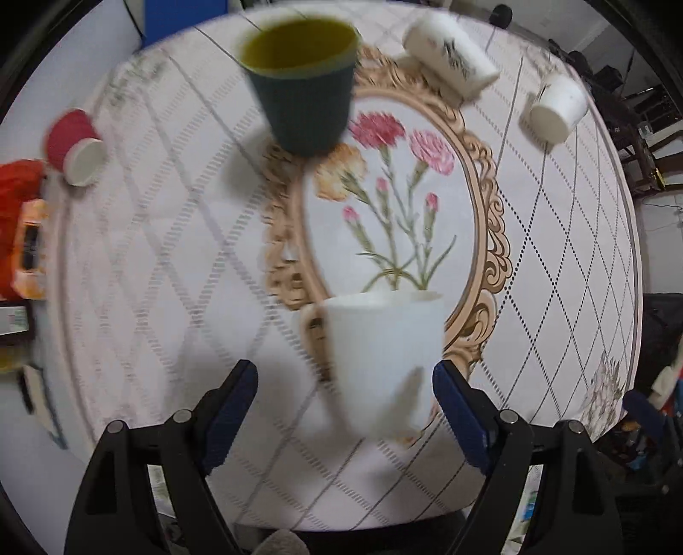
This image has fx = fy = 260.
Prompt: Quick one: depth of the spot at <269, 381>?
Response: around 22.0 centimetres

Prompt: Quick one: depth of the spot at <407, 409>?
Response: around 16.0 centimetres

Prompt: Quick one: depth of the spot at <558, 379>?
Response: around 22.6 centimetres

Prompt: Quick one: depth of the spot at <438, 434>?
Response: around 22.3 centimetres

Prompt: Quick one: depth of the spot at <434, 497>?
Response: around 22.2 centimetres

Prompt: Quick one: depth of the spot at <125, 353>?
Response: around 21.5 centimetres

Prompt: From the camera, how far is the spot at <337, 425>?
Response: around 22.1 centimetres

